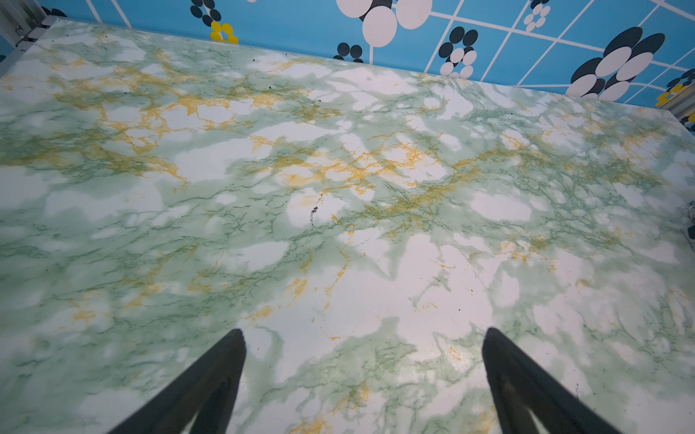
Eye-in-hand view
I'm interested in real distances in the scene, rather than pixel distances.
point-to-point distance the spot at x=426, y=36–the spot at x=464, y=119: 5.9 inches
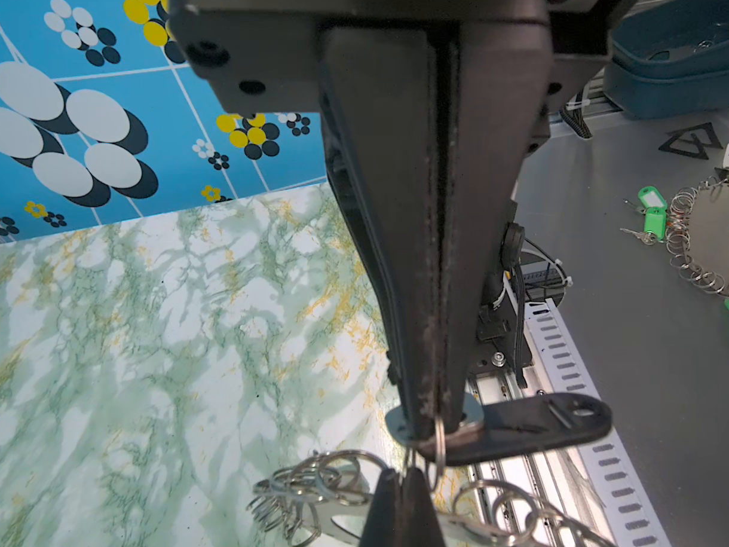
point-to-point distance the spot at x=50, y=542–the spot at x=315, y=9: 19.3 inches
